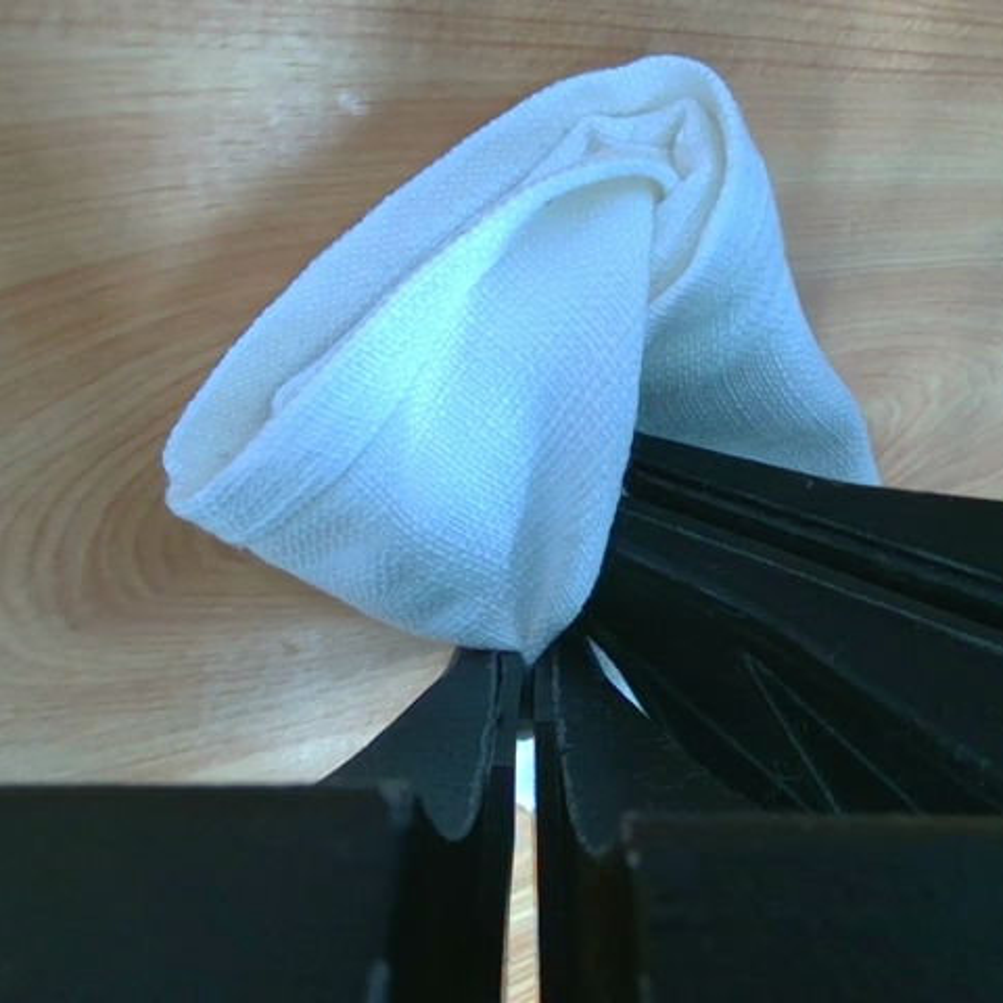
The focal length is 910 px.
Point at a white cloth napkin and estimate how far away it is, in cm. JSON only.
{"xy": [548, 312], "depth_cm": 9.9}
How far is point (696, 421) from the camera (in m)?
0.125
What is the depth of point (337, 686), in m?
0.144
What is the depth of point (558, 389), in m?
0.100
